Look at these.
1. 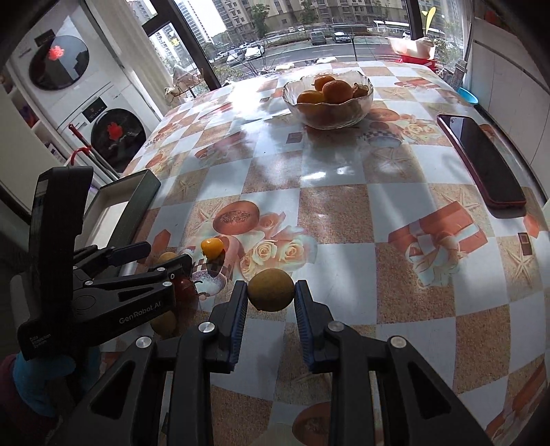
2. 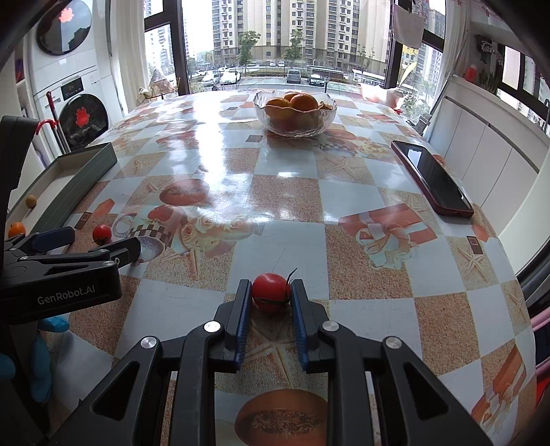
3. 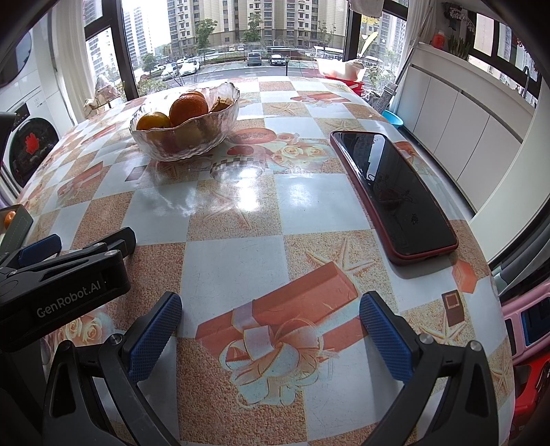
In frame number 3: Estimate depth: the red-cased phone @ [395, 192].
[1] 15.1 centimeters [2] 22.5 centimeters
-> [1]
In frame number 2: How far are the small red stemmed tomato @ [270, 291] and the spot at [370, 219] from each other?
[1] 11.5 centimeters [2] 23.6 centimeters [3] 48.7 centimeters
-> [1]
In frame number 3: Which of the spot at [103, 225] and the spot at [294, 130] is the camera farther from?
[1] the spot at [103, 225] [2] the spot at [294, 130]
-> [2]
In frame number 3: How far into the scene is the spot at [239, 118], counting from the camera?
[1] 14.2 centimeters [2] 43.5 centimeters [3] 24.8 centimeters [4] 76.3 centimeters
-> [3]
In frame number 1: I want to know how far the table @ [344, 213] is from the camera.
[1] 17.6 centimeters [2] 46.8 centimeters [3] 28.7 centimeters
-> [1]
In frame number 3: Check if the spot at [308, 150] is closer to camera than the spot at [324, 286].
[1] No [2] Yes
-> [1]
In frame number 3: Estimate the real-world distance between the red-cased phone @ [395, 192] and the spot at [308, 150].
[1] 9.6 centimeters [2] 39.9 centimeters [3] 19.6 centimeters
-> [1]
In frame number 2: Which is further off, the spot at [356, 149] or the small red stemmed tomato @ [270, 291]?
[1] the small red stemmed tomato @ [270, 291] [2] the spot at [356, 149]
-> [2]
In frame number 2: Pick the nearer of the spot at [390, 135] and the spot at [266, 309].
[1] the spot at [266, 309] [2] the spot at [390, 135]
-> [1]
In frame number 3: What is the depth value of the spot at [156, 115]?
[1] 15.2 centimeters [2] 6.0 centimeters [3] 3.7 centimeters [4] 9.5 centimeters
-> [1]
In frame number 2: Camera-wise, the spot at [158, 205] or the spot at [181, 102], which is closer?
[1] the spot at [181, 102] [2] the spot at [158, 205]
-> [2]
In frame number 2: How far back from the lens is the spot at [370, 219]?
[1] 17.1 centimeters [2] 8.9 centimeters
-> [1]
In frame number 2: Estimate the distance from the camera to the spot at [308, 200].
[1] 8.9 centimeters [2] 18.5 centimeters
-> [2]
